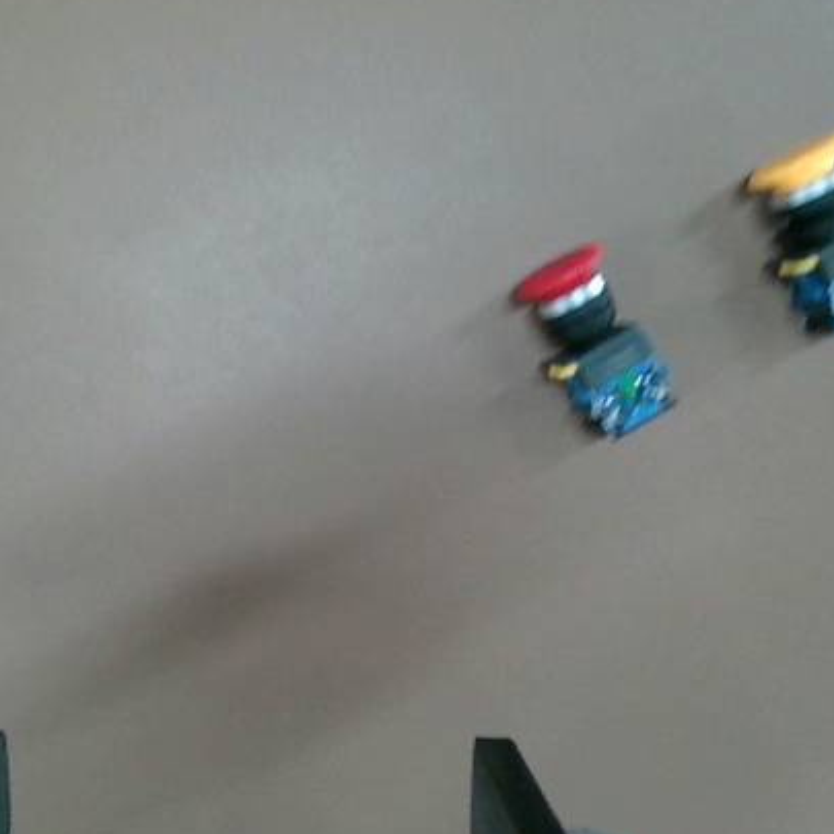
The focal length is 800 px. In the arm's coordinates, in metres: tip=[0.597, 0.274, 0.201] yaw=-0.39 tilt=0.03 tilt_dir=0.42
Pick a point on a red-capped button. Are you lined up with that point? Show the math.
Red-capped button: at (567, 270)
Going straight down, the gripper lands at: (263, 555)
Offset right in the picture: about 0.128 m
Offset up in the picture: about 0.124 m
Picture right, in the arm's axes = (cos(yaw), sin(yaw)) = (cos(-0.39), sin(-0.39)) = (0.925, -0.380)
Picture up, in the arm's axes = (-sin(yaw), cos(yaw)) = (0.380, 0.925)
Move = offset right * picture right + offset up * picture up = 0.128 * (0.925, -0.380) + 0.124 * (0.380, 0.925) = (0.166, 0.066) m
Target = tip + move = (0.597, 0.274) + (0.166, 0.066) = (0.763, 0.340) m
Distance to move = sqrt(0.166^2 + 0.066^2) = 0.179 m
Lined up (within 0.02 m)? 0.179 >= 0.02, so no
